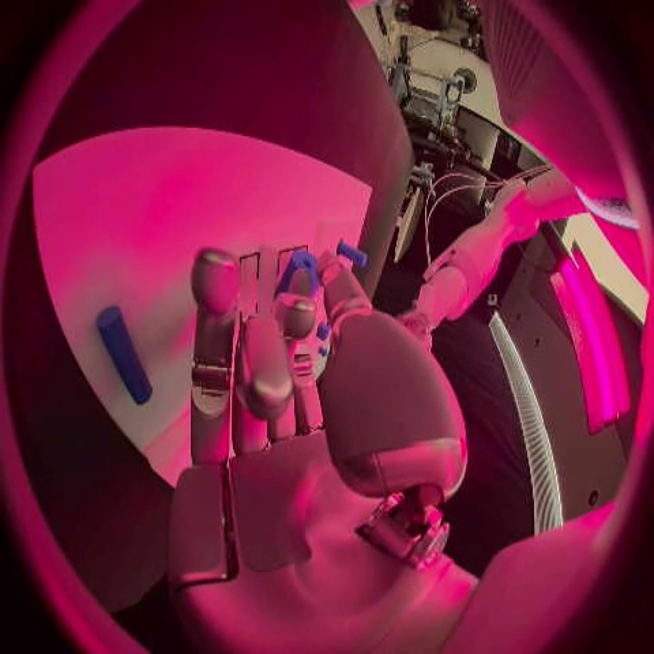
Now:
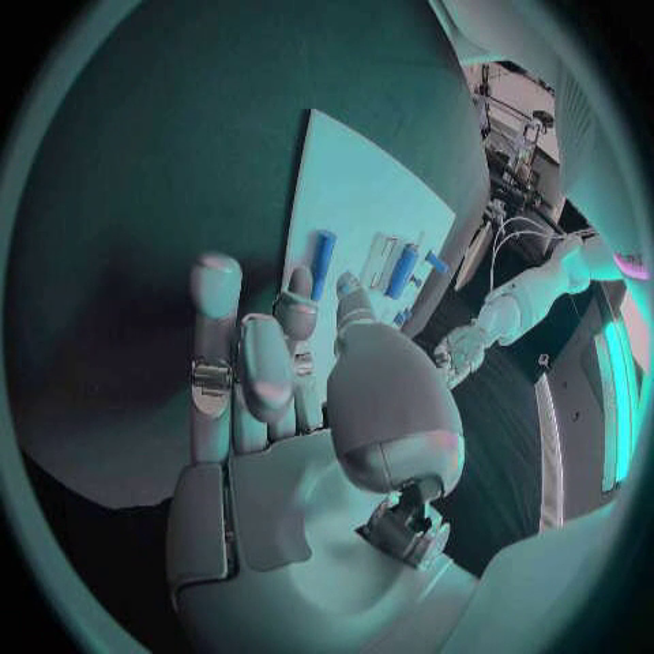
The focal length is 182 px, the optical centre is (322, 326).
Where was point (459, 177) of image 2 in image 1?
[368, 138]
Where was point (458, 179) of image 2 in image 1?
[366, 140]
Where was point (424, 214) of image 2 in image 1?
[316, 198]
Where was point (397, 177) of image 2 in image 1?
[233, 161]
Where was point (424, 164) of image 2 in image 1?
[292, 124]
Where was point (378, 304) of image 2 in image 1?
hidden
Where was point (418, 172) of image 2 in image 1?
[284, 139]
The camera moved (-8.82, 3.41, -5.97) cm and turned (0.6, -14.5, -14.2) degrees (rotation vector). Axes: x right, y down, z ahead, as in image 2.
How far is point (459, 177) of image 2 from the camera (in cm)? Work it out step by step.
Same point in image 1: (368, 138)
Lens distortion: too large to triangulate
Estimated depth ≈ 24.0 cm
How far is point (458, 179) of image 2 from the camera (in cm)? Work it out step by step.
Same point in image 1: (366, 140)
Lens distortion: too large to triangulate
Estimated depth ≈ 23.9 cm
